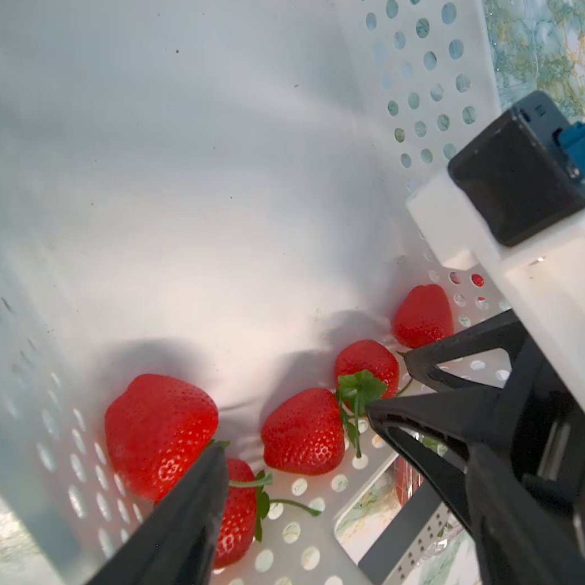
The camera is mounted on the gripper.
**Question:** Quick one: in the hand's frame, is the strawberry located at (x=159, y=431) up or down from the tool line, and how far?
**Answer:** Down: 3.8 cm

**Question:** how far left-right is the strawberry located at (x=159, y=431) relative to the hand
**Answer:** Left: 7.2 cm

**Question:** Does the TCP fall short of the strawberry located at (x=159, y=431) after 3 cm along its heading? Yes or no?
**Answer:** Yes

